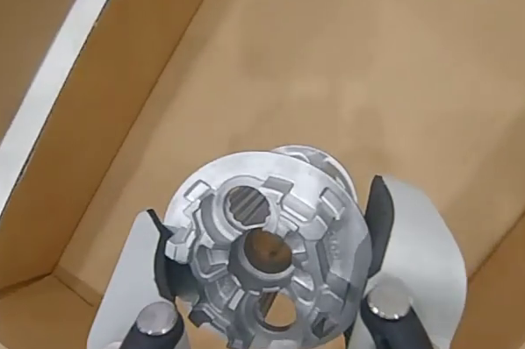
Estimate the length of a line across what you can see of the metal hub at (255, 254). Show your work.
True span ≈ 4.8 cm
Edges: (190, 271), (366, 227)
Span in the image = √((366 − 190)² + (271 − 227)²) = 181 px
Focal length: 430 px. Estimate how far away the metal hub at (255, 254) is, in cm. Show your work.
Depth = focal length × true span ÷ span in the image = 430 × 4.8 ÷ 181 = 11.4 cm
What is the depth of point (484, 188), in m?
0.220
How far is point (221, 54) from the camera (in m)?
0.230
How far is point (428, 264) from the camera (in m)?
0.095
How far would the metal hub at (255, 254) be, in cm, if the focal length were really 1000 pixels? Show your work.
Depth = focal length × true span ÷ span in the image = 1000 × 4.8 ÷ 181 = 26.5 cm
